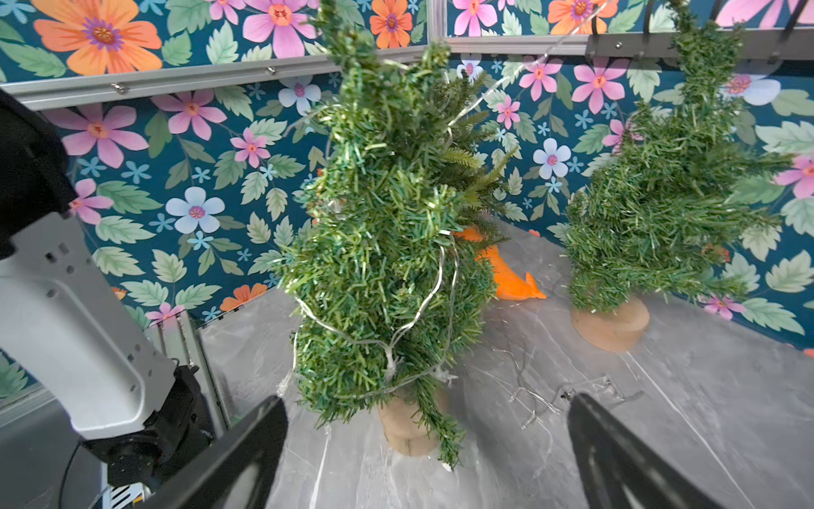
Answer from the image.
(1) Need to know: does aligning with the tree at pixel <657, 216> require a leftward move of the jaws? Return a boolean.
Solution: False
(2) How far forward of the tool tip is the tree at pixel <657, 216>, along the tool axis (mm)? Just the number.
Solution: 235
